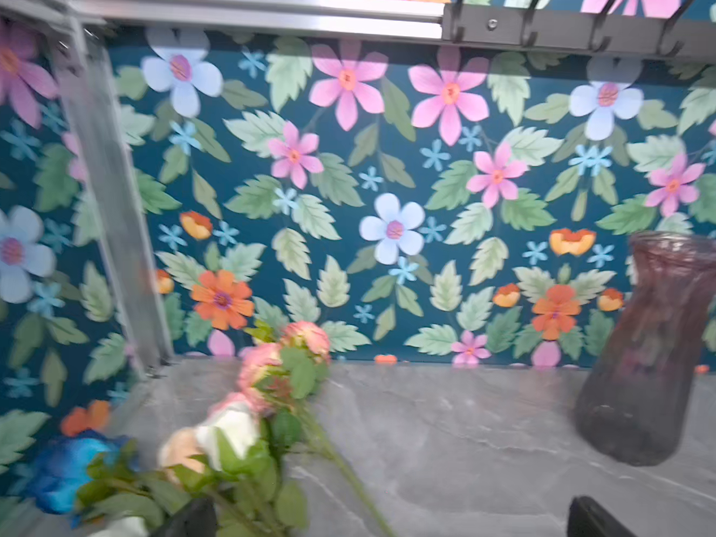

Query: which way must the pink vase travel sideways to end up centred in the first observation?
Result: Left
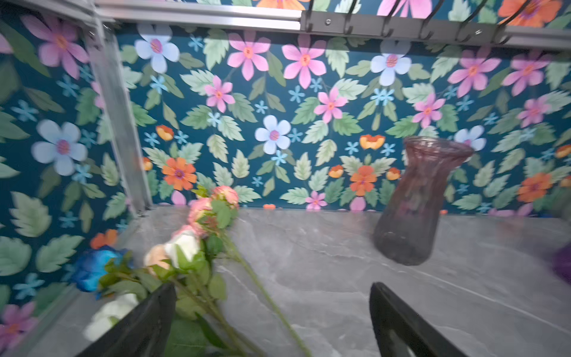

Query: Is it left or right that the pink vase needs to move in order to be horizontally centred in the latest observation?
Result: Left
